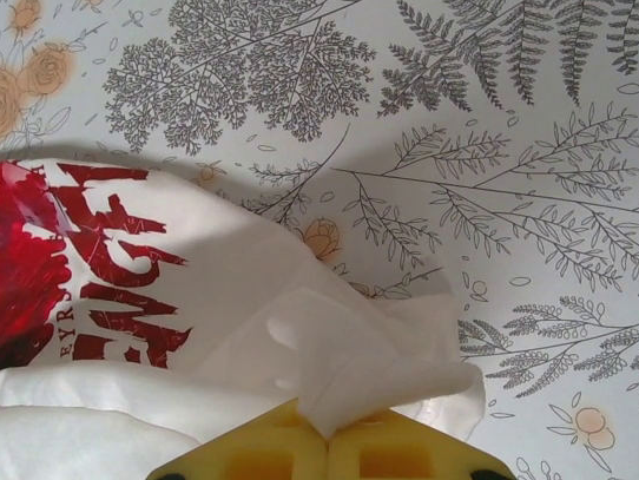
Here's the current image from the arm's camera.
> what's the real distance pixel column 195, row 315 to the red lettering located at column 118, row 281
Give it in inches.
A straight line from pixel column 195, row 315 to the red lettering located at column 118, row 281 would be 1.9 in long.
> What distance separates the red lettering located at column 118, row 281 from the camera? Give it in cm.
The red lettering located at column 118, row 281 sits 22.8 cm from the camera.
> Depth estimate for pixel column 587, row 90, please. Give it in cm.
In camera coordinates, pixel column 587, row 90 has a depth of 19.0 cm.
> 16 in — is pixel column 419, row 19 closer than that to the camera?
Yep
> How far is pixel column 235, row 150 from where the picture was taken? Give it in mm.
Along the camera's viewing axis, pixel column 235, row 150 is 227 mm out.
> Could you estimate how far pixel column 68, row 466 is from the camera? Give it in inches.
Pixel column 68, row 466 sits 7.5 in from the camera.
